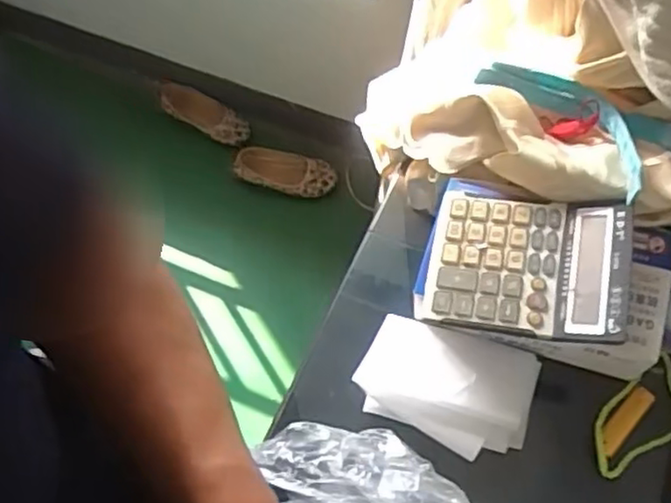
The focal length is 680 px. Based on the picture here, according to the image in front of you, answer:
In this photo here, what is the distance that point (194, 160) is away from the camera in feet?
6.009

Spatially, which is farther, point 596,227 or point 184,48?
point 184,48

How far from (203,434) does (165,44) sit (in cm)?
152.0

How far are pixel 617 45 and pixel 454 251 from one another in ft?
0.753

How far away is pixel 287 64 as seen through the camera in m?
1.579

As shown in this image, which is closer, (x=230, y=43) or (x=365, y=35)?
(x=365, y=35)

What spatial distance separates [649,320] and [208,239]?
131.3 cm

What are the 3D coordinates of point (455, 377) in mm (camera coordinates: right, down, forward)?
(112, 118, 624)

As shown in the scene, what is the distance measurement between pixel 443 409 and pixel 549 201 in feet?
0.713

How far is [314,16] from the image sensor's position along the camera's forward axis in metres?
1.354

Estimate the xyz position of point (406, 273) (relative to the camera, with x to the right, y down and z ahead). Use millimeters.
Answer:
(77, 24, 729)

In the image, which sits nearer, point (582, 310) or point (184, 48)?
point (582, 310)

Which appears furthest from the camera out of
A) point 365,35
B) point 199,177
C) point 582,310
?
point 199,177

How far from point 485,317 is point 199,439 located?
11.24 inches

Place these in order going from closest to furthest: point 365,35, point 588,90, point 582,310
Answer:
point 582,310 < point 588,90 < point 365,35

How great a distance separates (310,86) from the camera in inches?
63.46

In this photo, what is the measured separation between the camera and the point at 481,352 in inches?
25.34

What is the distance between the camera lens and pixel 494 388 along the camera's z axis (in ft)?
2.033

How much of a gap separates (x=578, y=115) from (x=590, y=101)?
0.020 m

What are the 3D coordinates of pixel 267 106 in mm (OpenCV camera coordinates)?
(-174, -374, 1763)

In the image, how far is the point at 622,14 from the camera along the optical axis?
54.8 cm

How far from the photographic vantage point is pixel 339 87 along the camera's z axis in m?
1.559

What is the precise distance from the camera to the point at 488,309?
58.3 centimetres
